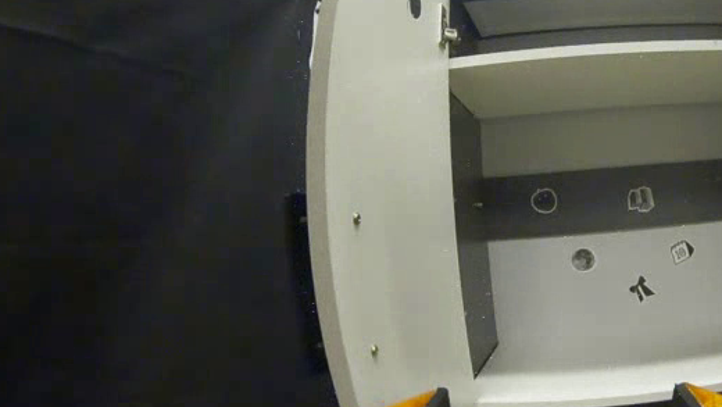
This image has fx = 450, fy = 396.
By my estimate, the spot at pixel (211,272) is 930 mm from the camera.
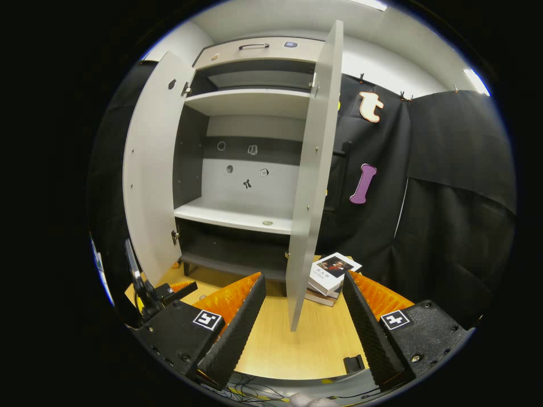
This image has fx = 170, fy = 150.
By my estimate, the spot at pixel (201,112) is 539 mm from the camera.
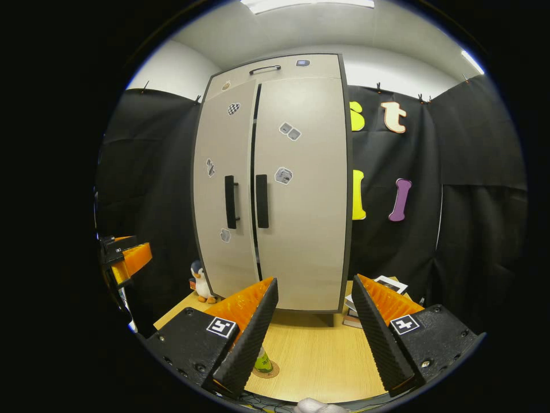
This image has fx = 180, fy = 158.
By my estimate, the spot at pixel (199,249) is 595 mm from the camera.
